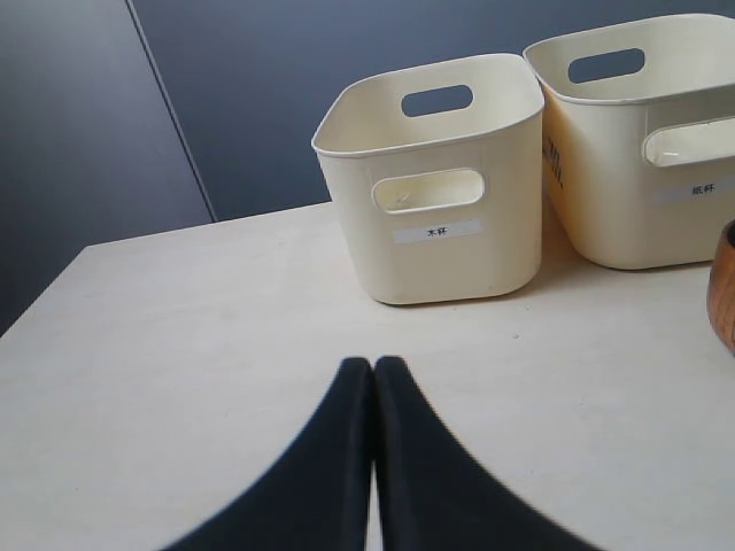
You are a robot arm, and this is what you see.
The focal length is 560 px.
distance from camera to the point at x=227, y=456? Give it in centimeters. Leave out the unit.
38.7
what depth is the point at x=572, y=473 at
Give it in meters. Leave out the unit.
0.323
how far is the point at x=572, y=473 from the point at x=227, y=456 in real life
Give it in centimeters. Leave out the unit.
22.1
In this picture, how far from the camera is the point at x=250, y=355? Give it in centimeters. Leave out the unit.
48.2
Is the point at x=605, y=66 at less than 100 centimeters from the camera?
yes
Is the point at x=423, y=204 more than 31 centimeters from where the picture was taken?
yes
